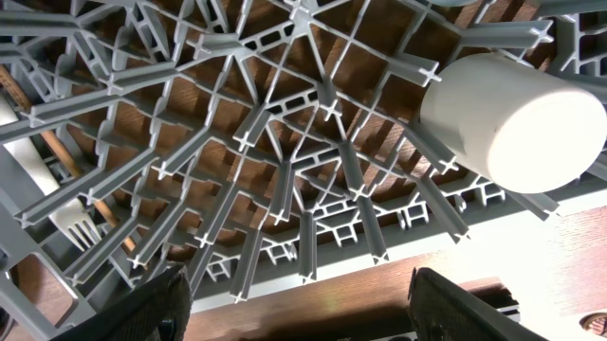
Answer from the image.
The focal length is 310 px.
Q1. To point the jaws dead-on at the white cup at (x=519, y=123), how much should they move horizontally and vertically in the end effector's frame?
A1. right by 10.7 cm and up by 3.0 cm

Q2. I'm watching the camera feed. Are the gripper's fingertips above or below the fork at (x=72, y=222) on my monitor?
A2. below

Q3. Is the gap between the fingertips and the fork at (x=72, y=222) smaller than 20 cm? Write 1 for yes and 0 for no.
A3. 0

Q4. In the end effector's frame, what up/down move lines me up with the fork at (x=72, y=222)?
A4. down by 8.6 cm

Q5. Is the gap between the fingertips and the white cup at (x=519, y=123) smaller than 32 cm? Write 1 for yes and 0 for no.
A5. 1

